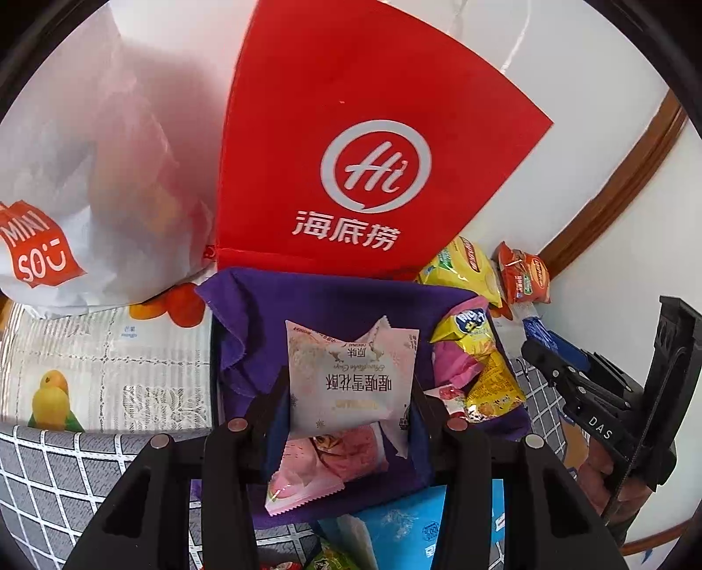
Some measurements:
What distance separates pixel (454, 252) from the camera?
1) 14.9 cm
2) 36.1 cm
3) 23.2 cm

2)

Find the depth of pixel (221, 367).
1) 33.1 cm
2) 18.8 cm

2)

Let me know the depth of pixel (402, 176).
1) 18.8 cm
2) 9.5 cm
3) 4.8 cm

1)

Judging from the image, how far is pixel (454, 252) from pixel (539, 251)?
1) 8.6 cm
2) 4.1 cm
3) 37.2 cm
4) 17.9 cm

3)

Looking at this photo, what's the depth of pixel (521, 161)?
1) 17.0 cm
2) 7.0 cm
3) 10.9 cm

1)

